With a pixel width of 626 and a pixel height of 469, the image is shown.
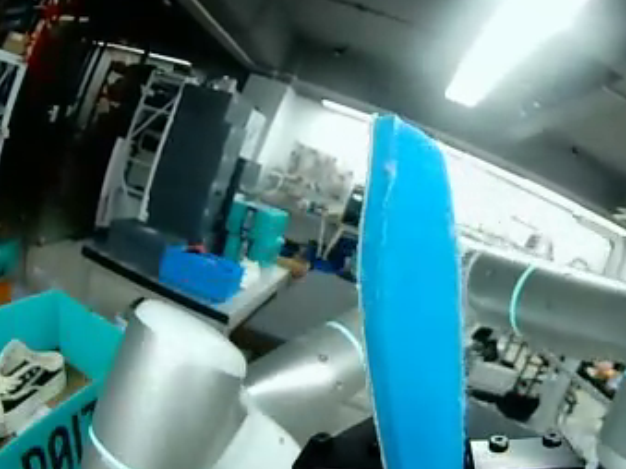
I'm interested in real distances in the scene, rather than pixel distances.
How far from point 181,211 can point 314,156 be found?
3.263 meters

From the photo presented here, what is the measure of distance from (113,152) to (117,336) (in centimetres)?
380.2

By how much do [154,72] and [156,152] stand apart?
0.962m

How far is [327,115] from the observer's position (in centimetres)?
494.5

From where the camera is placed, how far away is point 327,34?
4188mm

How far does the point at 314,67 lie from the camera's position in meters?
4.777

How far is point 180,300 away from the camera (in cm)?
143.6

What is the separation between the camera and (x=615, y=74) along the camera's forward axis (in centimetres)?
194.4

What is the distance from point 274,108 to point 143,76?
185.1 centimetres

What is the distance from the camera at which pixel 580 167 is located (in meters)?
3.870

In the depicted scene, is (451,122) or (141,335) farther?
(451,122)

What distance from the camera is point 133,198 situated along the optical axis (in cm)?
396.9

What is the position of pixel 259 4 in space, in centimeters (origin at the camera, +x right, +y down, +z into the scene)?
(-79.7, -257.1, 390.0)

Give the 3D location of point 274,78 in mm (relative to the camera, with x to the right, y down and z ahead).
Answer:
(-637, -2101, 5063)

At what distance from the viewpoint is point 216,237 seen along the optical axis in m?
1.998

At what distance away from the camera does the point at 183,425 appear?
0.742ft

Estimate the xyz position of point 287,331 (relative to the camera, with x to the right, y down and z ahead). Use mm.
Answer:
(-107, 357, 1444)

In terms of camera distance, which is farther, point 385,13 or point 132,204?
point 132,204

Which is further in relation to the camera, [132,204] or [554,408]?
[132,204]

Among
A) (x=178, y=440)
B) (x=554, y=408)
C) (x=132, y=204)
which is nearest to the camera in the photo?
(x=178, y=440)

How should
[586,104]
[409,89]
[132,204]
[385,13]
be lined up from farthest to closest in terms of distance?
[409,89]
[132,204]
[385,13]
[586,104]

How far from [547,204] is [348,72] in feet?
9.761

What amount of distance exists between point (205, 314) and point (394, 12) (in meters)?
3.070
